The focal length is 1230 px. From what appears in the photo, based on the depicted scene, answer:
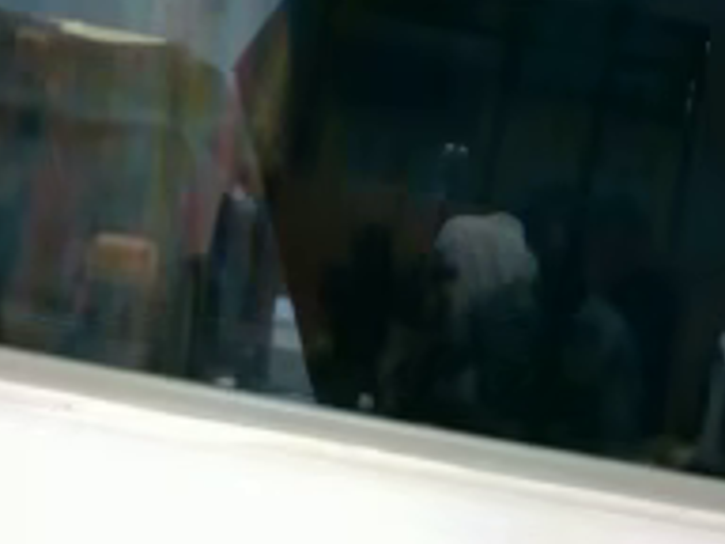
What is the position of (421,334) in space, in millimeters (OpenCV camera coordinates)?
(40, 41, 813)

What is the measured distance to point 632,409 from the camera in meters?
0.810

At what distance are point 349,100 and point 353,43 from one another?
0.037m

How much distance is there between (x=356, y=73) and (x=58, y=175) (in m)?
0.209

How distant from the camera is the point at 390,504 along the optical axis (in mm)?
787

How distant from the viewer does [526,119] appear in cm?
80.9

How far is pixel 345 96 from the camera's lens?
813mm

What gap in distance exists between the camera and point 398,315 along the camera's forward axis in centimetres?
81.4

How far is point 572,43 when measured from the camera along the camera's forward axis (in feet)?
2.647

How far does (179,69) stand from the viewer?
817mm

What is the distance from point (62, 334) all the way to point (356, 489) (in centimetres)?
22.0

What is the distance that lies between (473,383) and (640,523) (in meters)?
0.140

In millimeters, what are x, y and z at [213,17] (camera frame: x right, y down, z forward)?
(-97, -168, 816)

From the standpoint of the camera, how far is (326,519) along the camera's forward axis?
788 millimetres

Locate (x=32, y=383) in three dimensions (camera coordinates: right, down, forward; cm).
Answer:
(-21.3, 7.2, 80.5)

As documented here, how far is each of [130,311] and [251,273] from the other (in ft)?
0.275

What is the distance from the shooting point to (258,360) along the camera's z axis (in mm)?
817
